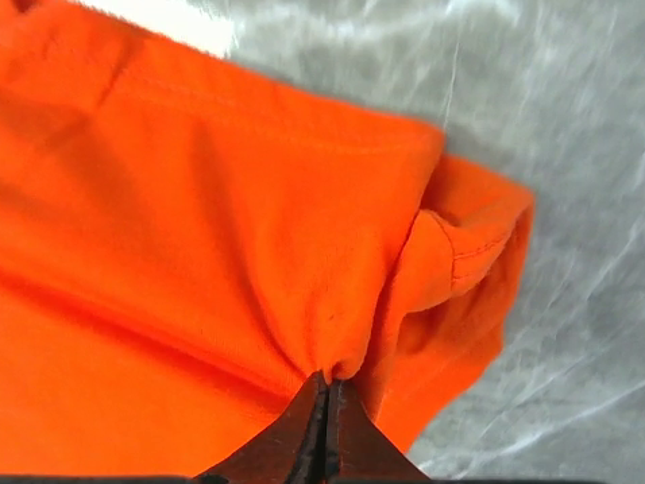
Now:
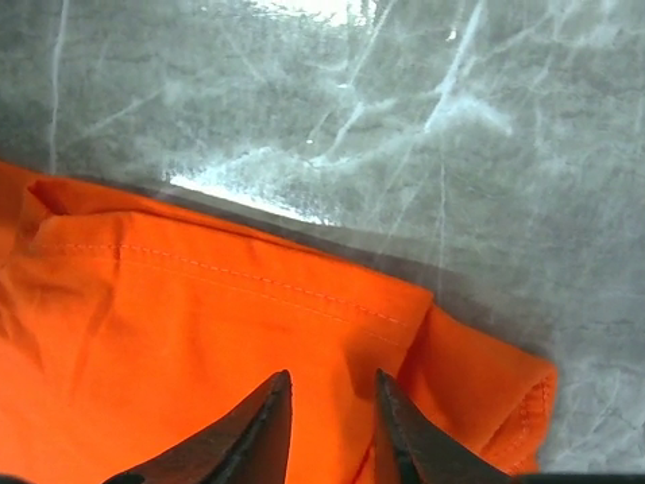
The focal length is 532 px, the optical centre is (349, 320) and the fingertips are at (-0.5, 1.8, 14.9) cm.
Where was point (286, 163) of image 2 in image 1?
[311, 24]
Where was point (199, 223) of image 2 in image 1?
[223, 62]
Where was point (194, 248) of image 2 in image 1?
[215, 86]
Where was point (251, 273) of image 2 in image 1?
[274, 116]
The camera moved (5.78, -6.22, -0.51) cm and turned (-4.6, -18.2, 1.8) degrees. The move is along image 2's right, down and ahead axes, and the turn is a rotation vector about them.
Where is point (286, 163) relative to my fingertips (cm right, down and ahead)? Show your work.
Match in image 1: (311, 24)
Lens distortion: small
Corrected for the turn = (311, 24) rotated by (4.6, 18.2, -1.8) degrees = (474, -45)
Disparity in y = -45 - 163 = -208 px
Pixels from centre = -45 - 320 = -365 px
Depth = (focal length · move down - pixels from centre · move ahead) / disparity = (532 · (-6.22) - (-365) · (-0.51)) / (-208) = (-3309.04 - 186.15) / (-208) = -3495.19 / (-208) = 16.8 cm
Right of the camera = (x - centre x) · depth / focal length = (286 - 349) · 16.8 / 532 = -2.0 cm
Down from the camera = (y - centre y) · depth / focal length = (163 - 320) · 16.8 / 532 = -5.0 cm
Offset = (right, down, depth) - fingertips = (-2.0, -5.0, 16.8) - (-0.5, 1.8, 14.9) = (-1.5, -6.8, 1.9) cm
Is that point where the fingertips would close? no
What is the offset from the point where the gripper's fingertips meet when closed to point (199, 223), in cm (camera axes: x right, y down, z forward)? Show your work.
Match in image 1: (223, 62)
Lens distortion: small
Corrected for the turn = (223, 62) rotated by (4.6, 18.2, -1.8) degrees = (384, 16)
Disparity in y = 16 - 223 = -207 px
Pixels from centre = 16 - 320 = -304 px
Depth = (focal length · move down - pixels from centre · move ahead) / disparity = (532 · (-6.22) - (-304) · (-0.51)) / (-207) = (-3309.04 - 155.04) / (-207) = -3464.08 / (-207) = 16.7 cm
Right of the camera = (x - centre x) · depth / focal length = (199 - 349) · 16.7 / 532 = -4.7 cm
Down from the camera = (y - centre y) · depth / focal length = (223 - 320) · 16.7 / 532 = -3.0 cm
Offset = (right, down, depth) - fingertips = (-4.7, -3.0, 16.7) - (-0.5, 1.8, 14.9) = (-4.2, -4.8, 1.8) cm
Is that point where the fingertips would close? no
